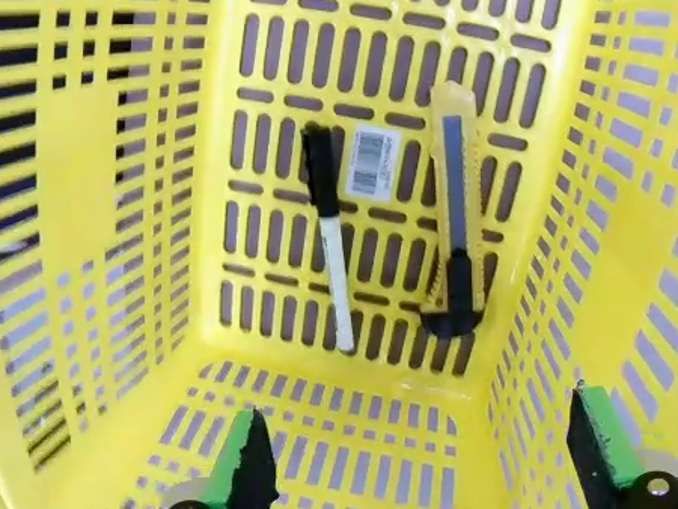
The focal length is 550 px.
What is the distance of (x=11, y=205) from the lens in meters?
0.17

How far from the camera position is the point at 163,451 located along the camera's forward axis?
277 mm

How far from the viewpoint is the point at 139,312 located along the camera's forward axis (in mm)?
277

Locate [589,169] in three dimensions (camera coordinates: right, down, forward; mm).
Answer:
(110, -38, 222)

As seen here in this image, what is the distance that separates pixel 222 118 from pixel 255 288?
105 millimetres

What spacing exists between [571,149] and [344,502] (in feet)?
0.70

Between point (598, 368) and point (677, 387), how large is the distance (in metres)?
0.05

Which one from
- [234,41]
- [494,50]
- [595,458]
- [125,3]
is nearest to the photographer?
[595,458]

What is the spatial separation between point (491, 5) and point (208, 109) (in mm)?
161

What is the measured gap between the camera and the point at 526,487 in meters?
0.23

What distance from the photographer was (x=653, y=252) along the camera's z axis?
160 mm

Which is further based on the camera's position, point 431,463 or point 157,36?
point 431,463

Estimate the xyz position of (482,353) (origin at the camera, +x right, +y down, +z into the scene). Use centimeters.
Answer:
(8.7, 6.1, 32.1)

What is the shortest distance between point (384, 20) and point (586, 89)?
0.11 meters

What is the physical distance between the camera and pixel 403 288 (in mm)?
316

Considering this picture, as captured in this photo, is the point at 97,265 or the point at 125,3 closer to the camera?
the point at 125,3

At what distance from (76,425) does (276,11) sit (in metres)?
0.23

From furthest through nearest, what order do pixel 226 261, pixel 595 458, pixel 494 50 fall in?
pixel 226 261, pixel 494 50, pixel 595 458

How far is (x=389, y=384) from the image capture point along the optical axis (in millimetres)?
339

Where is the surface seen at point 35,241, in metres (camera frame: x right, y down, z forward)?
(-0.118, -0.005, 0.190)

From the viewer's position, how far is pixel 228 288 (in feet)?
1.11

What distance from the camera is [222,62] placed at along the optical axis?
0.28 metres

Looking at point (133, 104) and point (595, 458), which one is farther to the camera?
point (133, 104)
